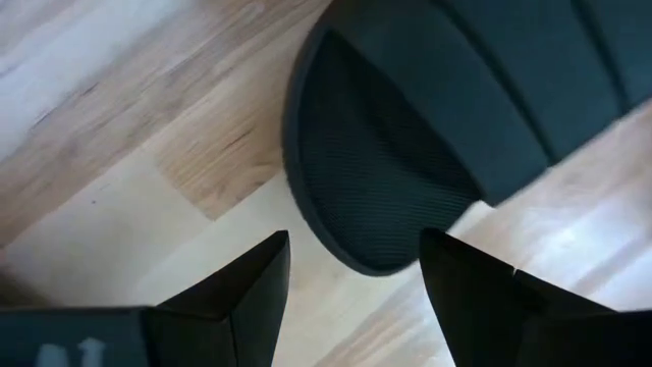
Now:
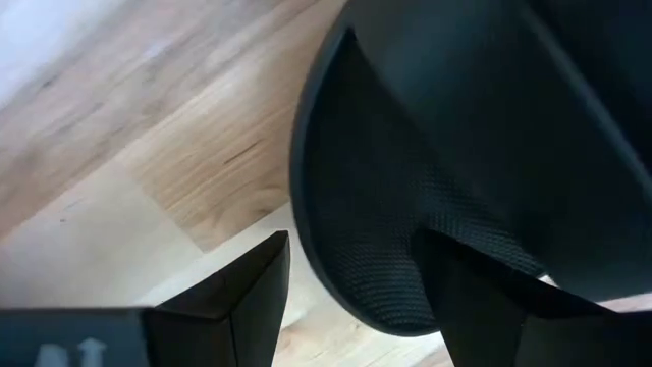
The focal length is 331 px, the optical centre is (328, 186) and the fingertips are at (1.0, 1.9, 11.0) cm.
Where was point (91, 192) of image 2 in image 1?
[119, 175]
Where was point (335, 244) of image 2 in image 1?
[327, 201]
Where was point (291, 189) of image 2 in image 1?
[283, 158]
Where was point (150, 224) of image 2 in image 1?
[166, 201]
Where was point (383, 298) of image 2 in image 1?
[366, 240]
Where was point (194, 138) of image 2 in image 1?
[203, 128]
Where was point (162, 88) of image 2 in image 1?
[180, 90]
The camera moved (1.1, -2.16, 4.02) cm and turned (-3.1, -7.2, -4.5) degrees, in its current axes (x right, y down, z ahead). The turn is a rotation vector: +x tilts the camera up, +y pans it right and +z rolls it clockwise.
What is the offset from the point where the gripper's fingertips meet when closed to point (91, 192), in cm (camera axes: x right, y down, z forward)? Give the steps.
Same point in image 1: (119, 175)
Lens distortion: small
With the camera's turn undone = (119, 175) rotated by (3.1, 7.2, 4.5) degrees = (174, 145)
Disparity in x = 174 - 91 = 83 px
Pixels from centre = 174 - 328 = -154 px
Depth = (focal length * move right - pixels from centre * move ahead) / disparity = (331 * 1.1 - (-154) * 4.02) / 83 = (364.1 - (-619.08)) / 83 = 983.18 / 83 = 11.8 cm
Right of the camera: about -8.6 cm
Down from the camera: about 0.2 cm
Offset = (right, down, depth) - fingertips = (-8.6, 0.2, 11.8) - (1.0, 1.9, 11.0) = (-9.6, -1.7, 0.8) cm
Between the fingers? no
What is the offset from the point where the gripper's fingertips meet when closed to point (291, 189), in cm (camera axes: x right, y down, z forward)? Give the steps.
Same point in image 1: (283, 158)
Lens distortion: small
With the camera's turn undone = (283, 158) rotated by (3.1, 7.2, 4.5) degrees = (328, 138)
Disparity in y = 138 - 189 = -51 px
Pixels from centre = 138 - 186 = -48 px
Depth = (focal length * move down - pixels from centre * move ahead) / disparity = (331 * (-2.16) - (-48) * 4.02) / (-51) = (-714.96 - (-192.96)) / (-51) = -522 / (-51) = 10.2 cm
Right of the camera = (x - centre x) * depth / focal length = (291 - 328) * 10.2 / 331 = -1.1 cm
Down from the camera = (y - centre y) * depth / focal length = (189 - 186) * 10.2 / 331 = 0.1 cm
Offset = (right, down, depth) - fingertips = (-1.1, 0.1, 10.2) - (1.0, 1.9, 11.0) = (-2.1, -1.8, -0.8) cm
Between the fingers? no
